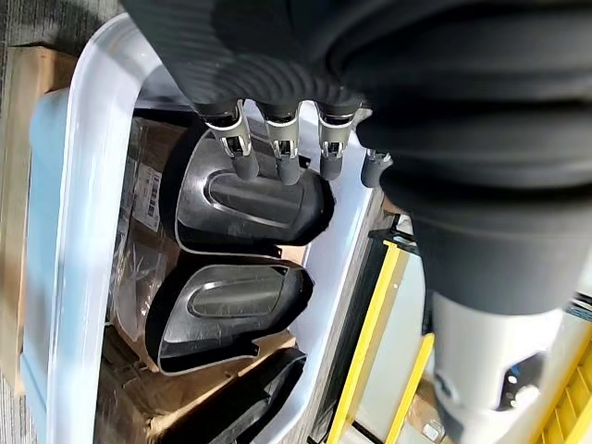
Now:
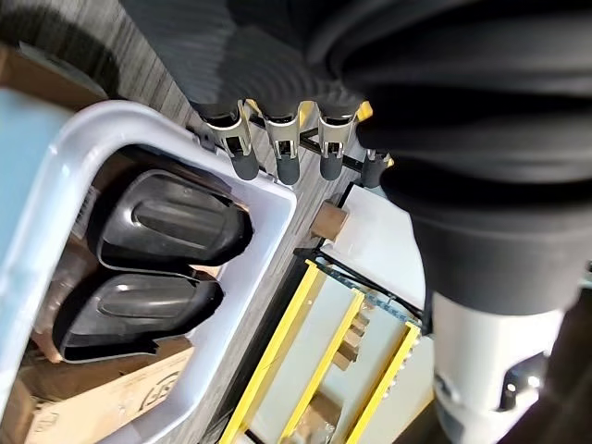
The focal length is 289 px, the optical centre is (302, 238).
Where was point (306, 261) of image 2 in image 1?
[384, 242]
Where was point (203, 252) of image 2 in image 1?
[285, 232]
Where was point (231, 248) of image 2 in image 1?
[314, 225]
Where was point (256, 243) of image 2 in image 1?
[339, 216]
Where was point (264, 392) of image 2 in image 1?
[363, 384]
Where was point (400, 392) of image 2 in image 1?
hidden
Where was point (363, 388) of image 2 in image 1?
hidden
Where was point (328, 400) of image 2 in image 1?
hidden
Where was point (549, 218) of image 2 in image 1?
on the gripper
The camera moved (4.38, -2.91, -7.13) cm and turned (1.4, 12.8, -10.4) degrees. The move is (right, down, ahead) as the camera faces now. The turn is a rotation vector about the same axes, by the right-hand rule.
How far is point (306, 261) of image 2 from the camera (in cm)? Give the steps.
Same point in image 1: (384, 242)
Lens distortion: small
With the camera's turn undone = (384, 242) rotated by (-1.4, -12.8, 10.4) degrees = (315, 257)
Parallax in x = 315 - 306 = 9 px, too small to triangulate
Depth by eye: about 148.7 cm
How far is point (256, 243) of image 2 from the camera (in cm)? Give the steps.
Same point in image 1: (339, 216)
Lens distortion: small
With the camera's turn undone = (339, 216) rotated by (-1.4, -12.8, 10.4) degrees = (277, 224)
Parallax in x = 277 - 256 = 21 px
Pixels from centre = 277 - 302 = -25 px
Depth = (focal length * move right - pixels from centre * move ahead) / parallax = (289 * 4.38 - (-25) * (-7.13)) / 21 = (1265.82 - 178.25) / 21 = 1087.57 / 21 = 51.8 cm
